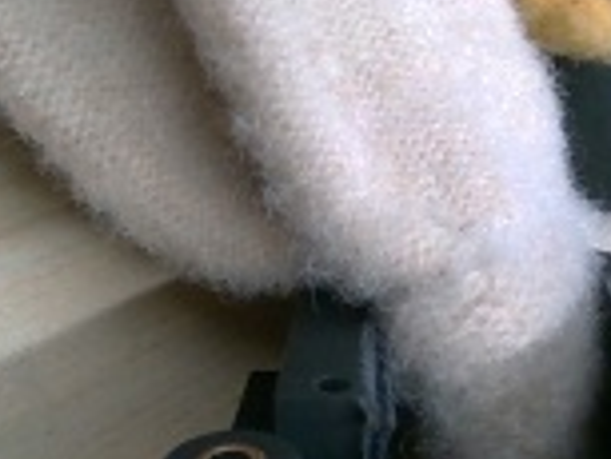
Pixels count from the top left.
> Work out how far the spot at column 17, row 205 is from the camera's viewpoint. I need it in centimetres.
I'd say 10.0 cm.
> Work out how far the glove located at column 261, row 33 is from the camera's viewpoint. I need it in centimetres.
Around 7.7 cm.
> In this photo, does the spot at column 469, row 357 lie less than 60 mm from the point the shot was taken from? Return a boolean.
False
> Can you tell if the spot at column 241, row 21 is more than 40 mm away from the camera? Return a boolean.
True
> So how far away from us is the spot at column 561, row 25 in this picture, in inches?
I'd say 3.5 in.
